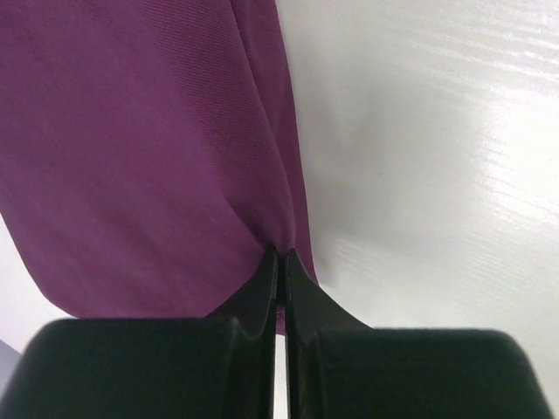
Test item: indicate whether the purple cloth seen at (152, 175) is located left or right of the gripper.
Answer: Left.
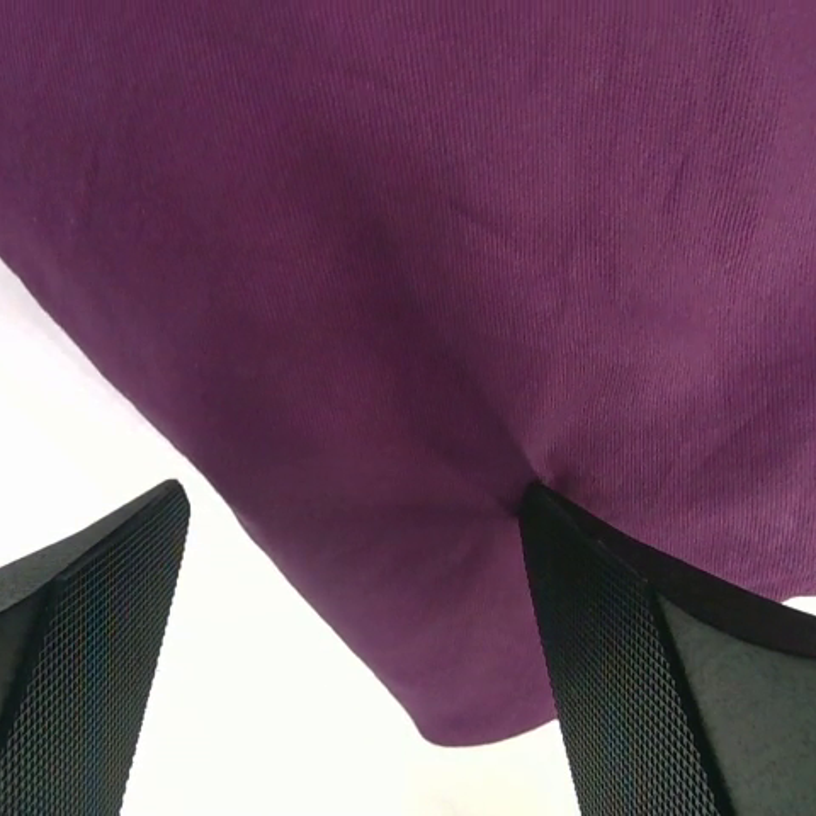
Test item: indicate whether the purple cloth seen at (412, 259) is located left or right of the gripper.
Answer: Right.
